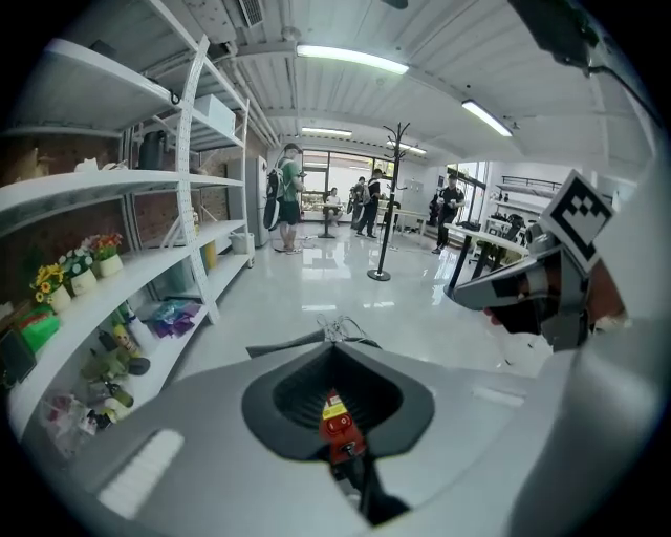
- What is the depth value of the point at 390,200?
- The point at 390,200 sits about 146.7 cm away.
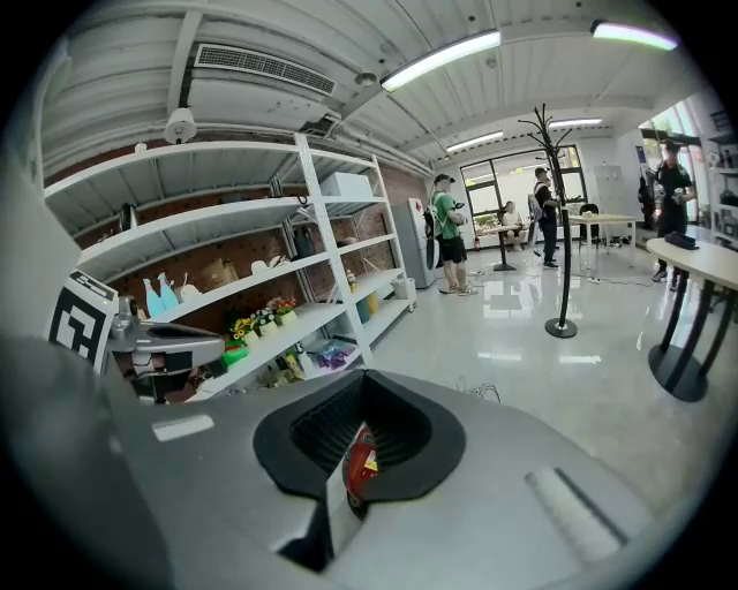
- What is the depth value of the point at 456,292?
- The point at 456,292 sits about 229.6 cm away.
